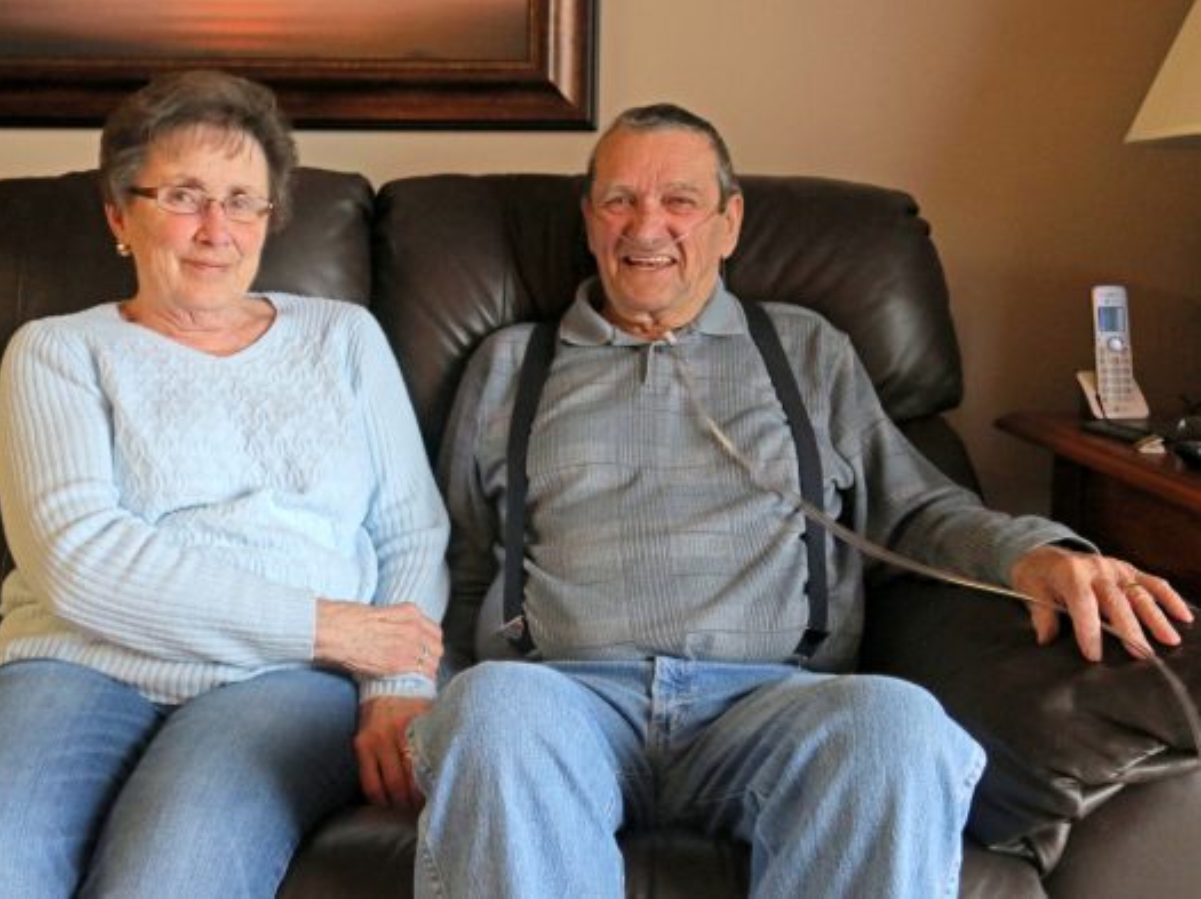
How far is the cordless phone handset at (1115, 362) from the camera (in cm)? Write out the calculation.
Edge pixels: (1093, 286), (1118, 422)
Actual span ≈ 18.2 cm
Apparent span = √((1118 - 1093)² + (422 - 286)²) = 138 px
Focal length ≈ 1420 px
Distance = focal length · actual span / apparent span = 1420 · 18.2 / 138 = 187.3 cm
